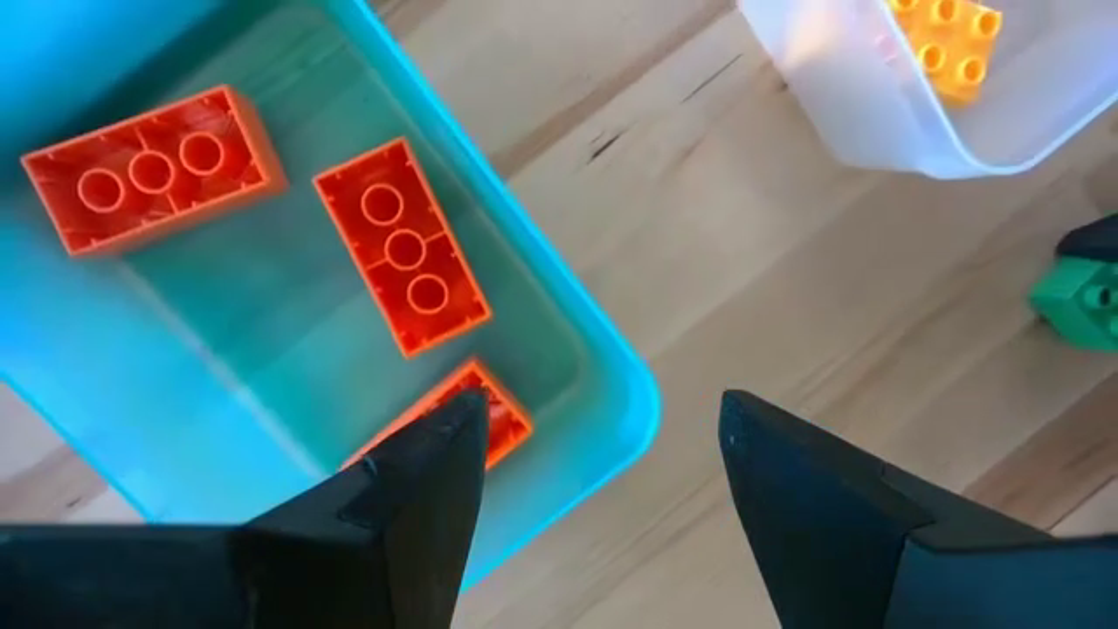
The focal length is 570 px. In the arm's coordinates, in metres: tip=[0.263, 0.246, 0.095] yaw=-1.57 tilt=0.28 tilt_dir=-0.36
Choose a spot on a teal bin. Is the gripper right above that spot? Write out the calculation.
Teal bin: pixel (601, 378)
Spot straight below the gripper: (562, 344)
Gap right in the picture ≈ 0.015 m
Gap up in the picture ≈ -0.013 m
Picture right, in the arm's axes = (cos(yaw), sin(yaw)) = (cos(-1.57), sin(-1.57)) = (0.001, -1.000)
Picture up, in the arm's axes = (-sin(yaw), cos(yaw)) = (1.000, 0.001)
Move = gap right · picture right + gap up · picture up = 0.015 · (0.001, -1.000) + (-0.013) · (1.000, 0.001) = (-0.013, -0.015) m
Target = tip + move = (0.263, 0.246) + (-0.013, -0.015) = (0.250, 0.231) m
Length of the move = √((-0.013)² + (-0.015)²) = 0.01985 m
Lined up (within 0.02 m)? 0.01985 < 0.02, so yes
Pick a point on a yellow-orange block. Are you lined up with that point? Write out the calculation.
Yellow-orange block: pixel (945, 35)
Spot straight below the gripper: (562, 344)
Gap right in the picture ≈ 0.133 m
Gap up in the picture ≈ 0.109 m
Picture right, in the arm's axes = (cos(yaw), sin(yaw)) = (cos(-1.57), sin(-1.57)) = (0.001, -1.000)
Picture up, in the arm's axes = (-sin(yaw), cos(yaw)) = (1.000, 0.001)
Move = gap right · picture right + gap up · picture up = 0.133 · (0.001, -1.000) + 0.109 · (1.000, 0.001) = (0.109, -0.133) m
Target = tip + move = (0.263, 0.246) + (0.109, -0.133) = (0.372, 0.113) m
Length of the move = √(0.109² + (-0.133)²) = 0.172 m
Lined up (within 0.02 m)? 0.172 ≥ 0.02, so no
